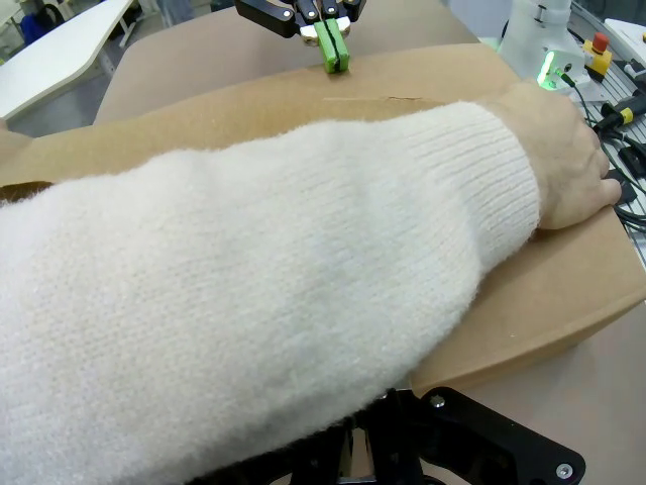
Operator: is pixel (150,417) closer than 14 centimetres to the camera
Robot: yes
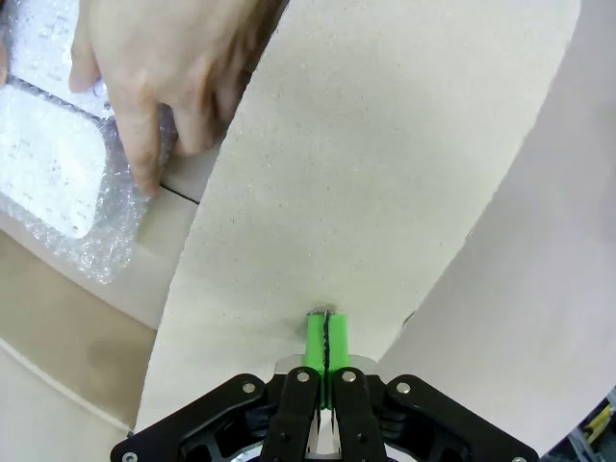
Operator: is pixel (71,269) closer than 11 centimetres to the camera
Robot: no
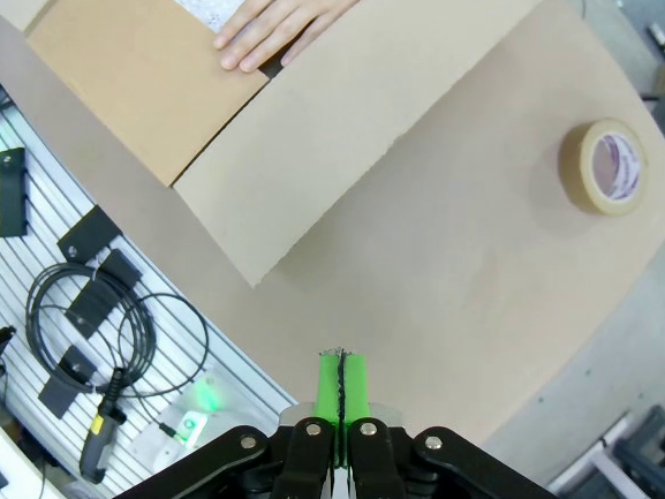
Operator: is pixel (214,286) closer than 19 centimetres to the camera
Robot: no
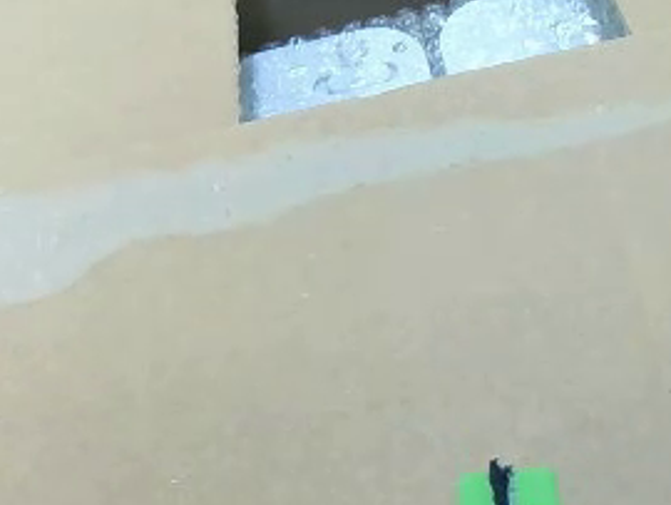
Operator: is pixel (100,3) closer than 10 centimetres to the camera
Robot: no
